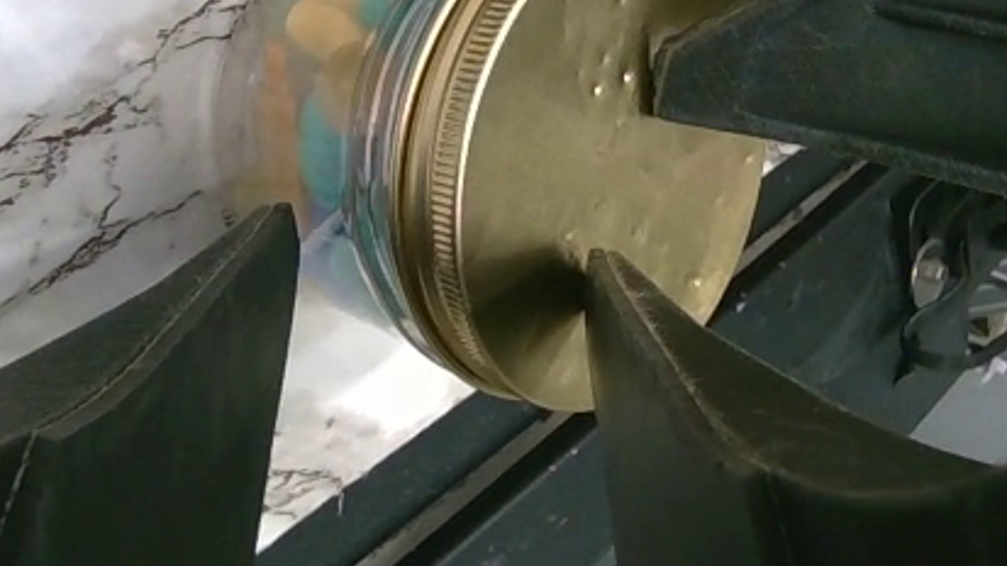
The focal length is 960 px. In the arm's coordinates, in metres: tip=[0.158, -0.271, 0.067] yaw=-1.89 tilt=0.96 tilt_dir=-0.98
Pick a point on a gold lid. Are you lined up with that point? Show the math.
Gold lid: pixel (535, 159)
Where the gripper would land, going straight down: (433, 273)
Error right in the image ≈ 0.008 m
Error up in the image ≈ 0.018 m
Image right, in the arm's axes = (cos(yaw), sin(yaw)) = (cos(-1.89), sin(-1.89)) = (-0.314, -0.949)
Image up, in the arm's axes = (-sin(yaw), cos(yaw)) = (0.949, -0.314)
Move = error right × image right + error up × image up = 0.008 × (-0.314, -0.949) + 0.018 × (0.949, -0.314) = (0.015, -0.013) m
Goal = tip + move = (0.158, -0.271) + (0.015, -0.013) = (0.173, -0.284) m
Distance to move = √(0.015² + (-0.013)²) = 0.01985 m
Lined up (within 0.02 m)? 0.01985 < 0.02, so yes
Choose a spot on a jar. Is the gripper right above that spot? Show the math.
Jar: pixel (432, 86)
Where the gripper would land, going straight down: (433, 273)
Error right in the image ≈ -0.004 m
Error up in the image ≈ 0.029 m
Image right, in the arm's axes = (cos(yaw), sin(yaw)) = (cos(-1.89), sin(-1.89)) = (-0.314, -0.949)
Image up, in the arm's axes = (-sin(yaw), cos(yaw)) = (0.949, -0.314)
Move = error right × image right + error up × image up = -0.004 × (-0.314, -0.949) + 0.029 × (0.949, -0.314) = (0.029, -0.005) m
Goal = tip + move = (0.158, -0.271) + (0.029, -0.005) = (0.187, -0.276) m
Distance to move = √(0.029² + (-0.005)²) = 0.029 m
Lined up (within 0.02 m)? 0.029 ≥ 0.02, so no
